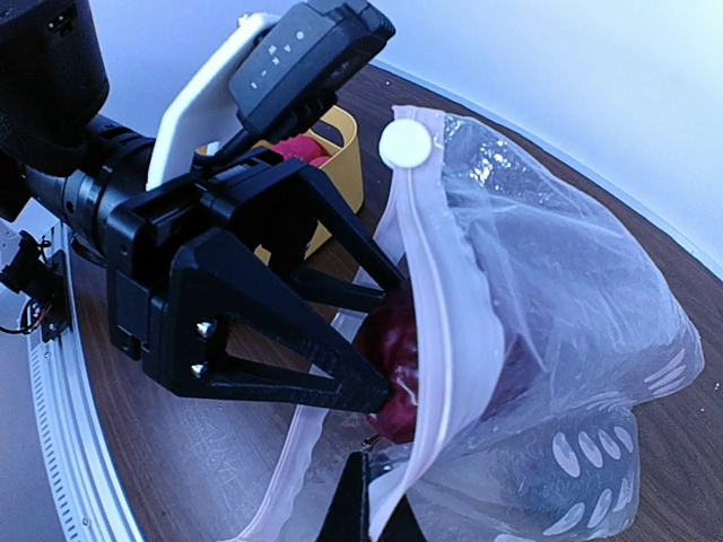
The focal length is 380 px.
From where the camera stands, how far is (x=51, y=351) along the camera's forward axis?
44.8 centimetres

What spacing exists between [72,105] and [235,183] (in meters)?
0.07

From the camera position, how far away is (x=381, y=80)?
66.2 cm

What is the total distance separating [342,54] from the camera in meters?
0.09

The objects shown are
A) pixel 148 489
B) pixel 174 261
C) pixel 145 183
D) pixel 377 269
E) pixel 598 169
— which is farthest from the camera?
pixel 598 169

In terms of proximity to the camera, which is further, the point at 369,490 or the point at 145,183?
the point at 145,183

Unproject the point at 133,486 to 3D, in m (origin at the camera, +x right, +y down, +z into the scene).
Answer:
(-0.262, 0.244, 0.327)

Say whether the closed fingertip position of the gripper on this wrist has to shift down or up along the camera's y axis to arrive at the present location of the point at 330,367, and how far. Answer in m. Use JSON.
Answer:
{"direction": "up", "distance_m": 0.023}

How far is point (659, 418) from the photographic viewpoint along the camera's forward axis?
27.8cm

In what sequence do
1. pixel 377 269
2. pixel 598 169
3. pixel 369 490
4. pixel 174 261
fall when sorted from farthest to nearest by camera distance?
pixel 598 169 > pixel 377 269 > pixel 174 261 > pixel 369 490

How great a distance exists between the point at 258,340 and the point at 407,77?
541 mm

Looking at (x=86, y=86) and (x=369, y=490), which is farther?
(x=86, y=86)

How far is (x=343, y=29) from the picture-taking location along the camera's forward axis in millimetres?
87

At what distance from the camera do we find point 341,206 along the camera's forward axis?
0.16 meters

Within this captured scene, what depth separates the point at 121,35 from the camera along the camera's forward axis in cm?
50.8

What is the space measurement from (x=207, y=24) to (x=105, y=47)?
0.20 m

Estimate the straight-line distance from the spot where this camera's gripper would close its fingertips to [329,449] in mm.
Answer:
256

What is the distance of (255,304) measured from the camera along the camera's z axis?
0.350 feet

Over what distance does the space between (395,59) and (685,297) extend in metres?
0.64

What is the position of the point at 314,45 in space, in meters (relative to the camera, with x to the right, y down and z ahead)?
(-0.014, -0.059, 0.089)

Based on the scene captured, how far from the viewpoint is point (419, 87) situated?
0.63 metres

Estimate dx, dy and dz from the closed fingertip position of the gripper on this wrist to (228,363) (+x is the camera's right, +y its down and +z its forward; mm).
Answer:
(-50, -21, 34)

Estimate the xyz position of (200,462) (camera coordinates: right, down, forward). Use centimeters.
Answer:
(-17.3, 20.1, 33.8)

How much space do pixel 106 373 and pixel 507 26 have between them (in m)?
0.72

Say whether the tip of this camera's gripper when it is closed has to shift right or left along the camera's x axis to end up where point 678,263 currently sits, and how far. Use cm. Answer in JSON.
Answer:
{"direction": "right", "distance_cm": 37.8}

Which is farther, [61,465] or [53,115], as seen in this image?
[61,465]

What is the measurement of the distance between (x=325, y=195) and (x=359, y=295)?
0.143 feet
